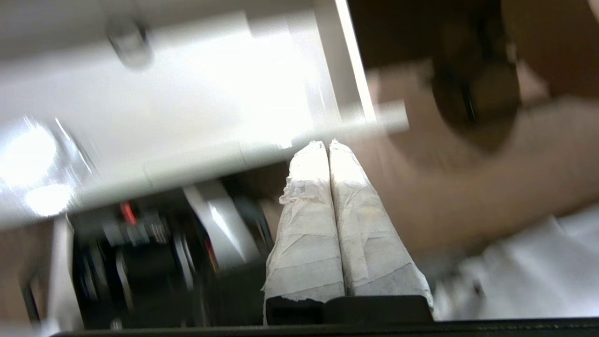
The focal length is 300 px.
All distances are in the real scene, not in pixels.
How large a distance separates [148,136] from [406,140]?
820 millimetres

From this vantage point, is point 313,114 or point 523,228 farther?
point 523,228

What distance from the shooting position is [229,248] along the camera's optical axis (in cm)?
72.4

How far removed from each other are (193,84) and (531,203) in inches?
46.70

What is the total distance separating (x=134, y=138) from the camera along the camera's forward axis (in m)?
0.543

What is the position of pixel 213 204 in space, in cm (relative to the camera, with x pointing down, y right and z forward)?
(8.5, -20.5, 72.7)

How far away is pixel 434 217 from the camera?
1032 mm

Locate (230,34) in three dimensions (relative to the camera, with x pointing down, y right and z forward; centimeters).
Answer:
(-24.3, -12.3, 54.4)

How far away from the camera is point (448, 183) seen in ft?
3.463

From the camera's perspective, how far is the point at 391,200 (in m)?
1.026

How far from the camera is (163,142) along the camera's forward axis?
0.552 metres

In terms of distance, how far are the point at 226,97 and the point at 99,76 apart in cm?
21.6

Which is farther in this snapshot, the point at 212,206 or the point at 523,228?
the point at 523,228

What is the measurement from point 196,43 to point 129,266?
1.746ft

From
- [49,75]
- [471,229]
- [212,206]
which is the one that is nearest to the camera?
[49,75]

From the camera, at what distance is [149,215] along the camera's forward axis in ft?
2.342

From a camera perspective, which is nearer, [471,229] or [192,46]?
[192,46]

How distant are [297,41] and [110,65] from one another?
32.9 cm

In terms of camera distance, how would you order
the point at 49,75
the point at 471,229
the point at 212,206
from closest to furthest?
the point at 49,75, the point at 212,206, the point at 471,229

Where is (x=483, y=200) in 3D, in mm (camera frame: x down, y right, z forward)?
(108, 656, 1058)

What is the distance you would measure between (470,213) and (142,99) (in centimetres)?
105.4

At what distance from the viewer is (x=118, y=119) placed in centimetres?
53.2

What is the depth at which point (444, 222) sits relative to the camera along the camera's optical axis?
1032 mm
